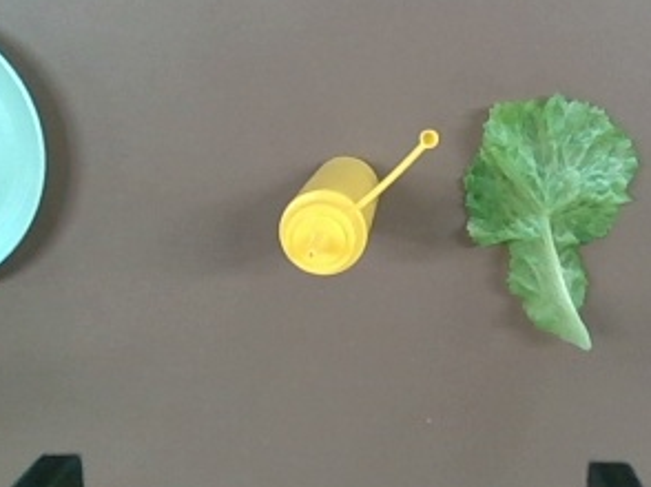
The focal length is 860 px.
Between the surface at <80, 91> and the lettuce at <550, 191>, the distance is 33.2 cm.
The camera depth at the lettuce at <550, 191> is 56.7 cm.
Relative to the camera, the surface at <14, 136> sits at a depth of 60.8 cm.
The straight-line distance between the surface at <158, 235> and the surface at <337, 293> is 13.4 cm.
As the crow flies, the surface at <107, 47> to the surface at <98, 251> is 14.6 cm.
The distance from the surface at <415, 213> to the surface at <14, 136> is 28.3 cm.
The range from the camera to the surface at <98, 251> is 63.4 cm.
